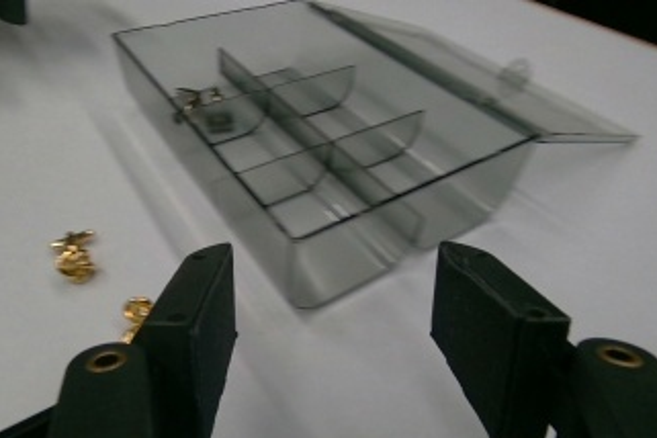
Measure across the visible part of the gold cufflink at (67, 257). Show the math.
Actual size ≈ 1.3 cm
Endpoints: (56, 258), (89, 256)
Apparent size = √((89 − 56)² + (258 − 256)²) = 33 px
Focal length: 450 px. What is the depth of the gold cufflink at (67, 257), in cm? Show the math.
Depth = focal length × actual size ÷ apparent size = 450 × 1.3 ÷ 33 = 17.7 cm
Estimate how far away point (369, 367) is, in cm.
15.8
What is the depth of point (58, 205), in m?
0.209
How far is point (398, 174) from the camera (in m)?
0.232
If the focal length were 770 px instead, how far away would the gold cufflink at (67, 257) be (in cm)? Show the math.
Depth = focal length × actual size ÷ apparent size = 770 × 1.3 ÷ 33 = 30.3 cm
